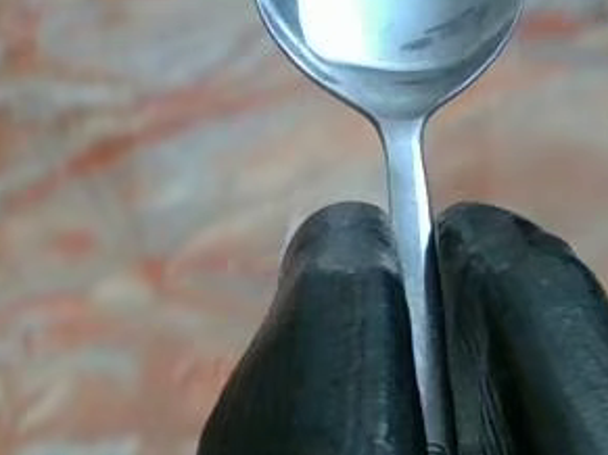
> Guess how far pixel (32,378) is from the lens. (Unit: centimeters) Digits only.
26.2
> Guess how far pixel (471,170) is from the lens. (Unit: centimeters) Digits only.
32.6
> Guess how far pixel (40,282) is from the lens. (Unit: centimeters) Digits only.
31.0
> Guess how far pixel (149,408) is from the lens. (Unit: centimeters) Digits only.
24.1
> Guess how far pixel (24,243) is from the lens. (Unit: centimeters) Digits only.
33.8
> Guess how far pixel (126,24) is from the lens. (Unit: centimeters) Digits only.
57.0
